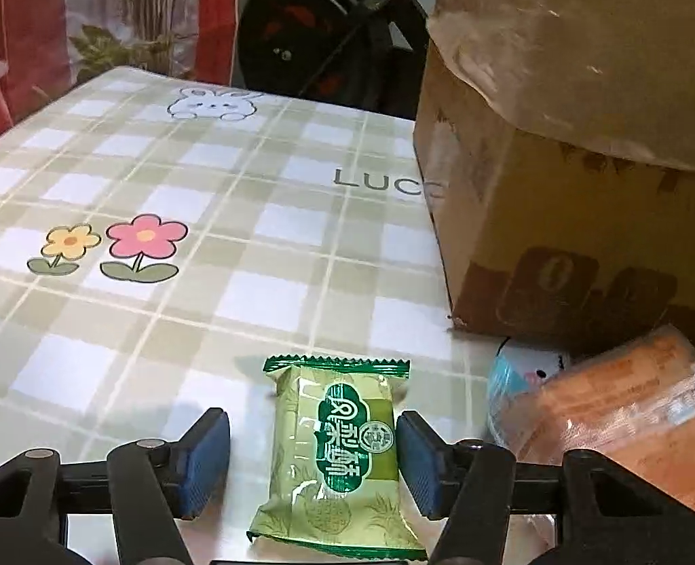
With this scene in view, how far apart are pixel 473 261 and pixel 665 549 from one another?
0.14 metres

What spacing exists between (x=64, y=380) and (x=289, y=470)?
9.7cm

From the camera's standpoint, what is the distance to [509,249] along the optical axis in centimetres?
18.4

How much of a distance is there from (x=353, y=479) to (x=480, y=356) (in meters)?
0.10

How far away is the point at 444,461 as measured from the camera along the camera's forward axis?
4.02 inches

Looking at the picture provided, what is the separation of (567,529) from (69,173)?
0.31 m

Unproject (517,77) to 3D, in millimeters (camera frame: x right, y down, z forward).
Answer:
(56, -67, 149)

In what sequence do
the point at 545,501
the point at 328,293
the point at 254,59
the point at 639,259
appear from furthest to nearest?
the point at 254,59 > the point at 328,293 > the point at 639,259 > the point at 545,501

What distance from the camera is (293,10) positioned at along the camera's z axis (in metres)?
1.14

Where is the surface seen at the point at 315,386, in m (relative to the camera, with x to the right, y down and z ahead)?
(-0.010, 0.031, 0.149)

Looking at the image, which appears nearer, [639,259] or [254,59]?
[639,259]

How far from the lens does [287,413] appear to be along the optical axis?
143 millimetres

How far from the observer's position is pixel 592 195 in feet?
0.54

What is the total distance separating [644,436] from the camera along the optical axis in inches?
5.18

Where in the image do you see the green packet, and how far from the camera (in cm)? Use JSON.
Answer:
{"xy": [334, 460], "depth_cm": 13.3}

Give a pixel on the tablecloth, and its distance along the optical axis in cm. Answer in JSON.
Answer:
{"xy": [62, 357], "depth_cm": 17.3}

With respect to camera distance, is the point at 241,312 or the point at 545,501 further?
the point at 241,312

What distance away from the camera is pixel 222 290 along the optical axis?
8.51 inches

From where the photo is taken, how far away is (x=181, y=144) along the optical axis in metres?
0.32
